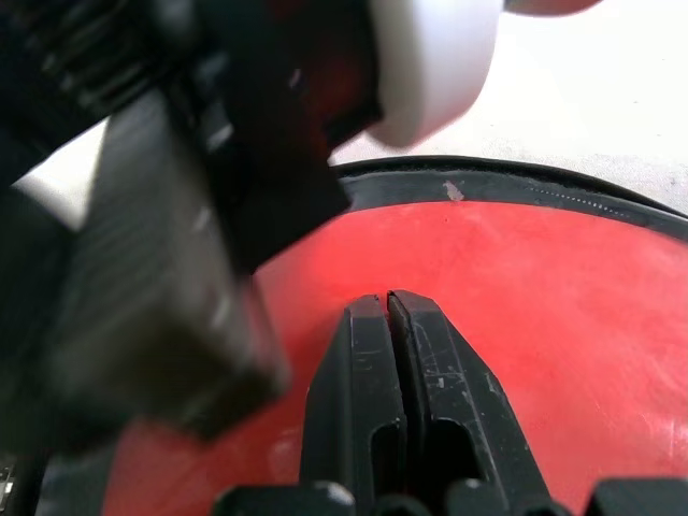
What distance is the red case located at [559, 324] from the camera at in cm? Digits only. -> 10.4
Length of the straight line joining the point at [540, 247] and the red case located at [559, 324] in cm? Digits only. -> 2.3
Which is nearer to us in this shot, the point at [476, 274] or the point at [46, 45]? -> point at [46, 45]
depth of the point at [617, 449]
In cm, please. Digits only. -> 9.0
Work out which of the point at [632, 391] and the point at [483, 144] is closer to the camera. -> point at [632, 391]
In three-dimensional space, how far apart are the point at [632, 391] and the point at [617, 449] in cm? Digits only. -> 1.4
